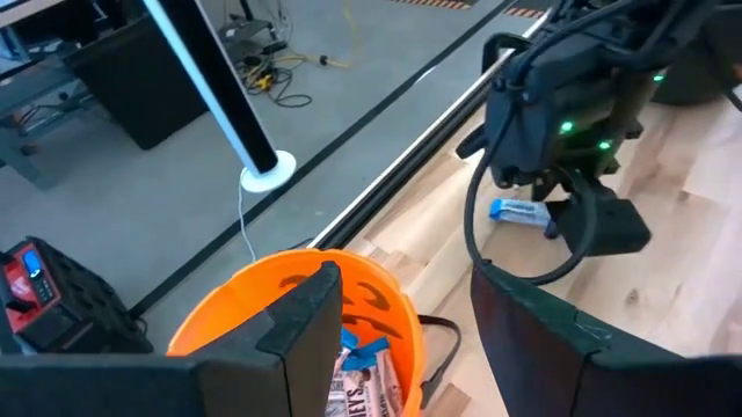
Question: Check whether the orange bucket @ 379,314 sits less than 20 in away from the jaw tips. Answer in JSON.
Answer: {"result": true}

